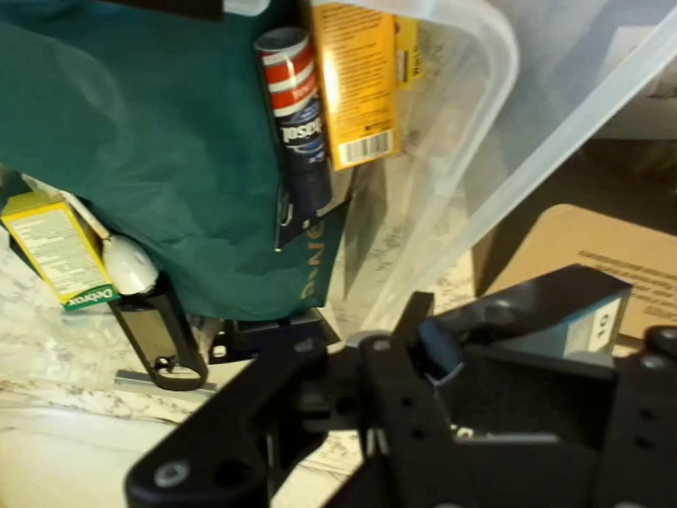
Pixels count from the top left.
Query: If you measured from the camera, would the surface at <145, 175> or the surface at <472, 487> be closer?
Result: surface at <472, 487>
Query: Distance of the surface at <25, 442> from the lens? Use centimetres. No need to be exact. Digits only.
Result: 123
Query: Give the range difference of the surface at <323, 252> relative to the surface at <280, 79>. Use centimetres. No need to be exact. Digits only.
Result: 18
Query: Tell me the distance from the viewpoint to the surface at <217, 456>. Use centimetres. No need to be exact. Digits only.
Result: 9
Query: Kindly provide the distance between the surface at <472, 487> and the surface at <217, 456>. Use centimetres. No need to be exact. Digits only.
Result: 4
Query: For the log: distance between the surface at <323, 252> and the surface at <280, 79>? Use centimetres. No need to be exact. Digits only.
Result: 21
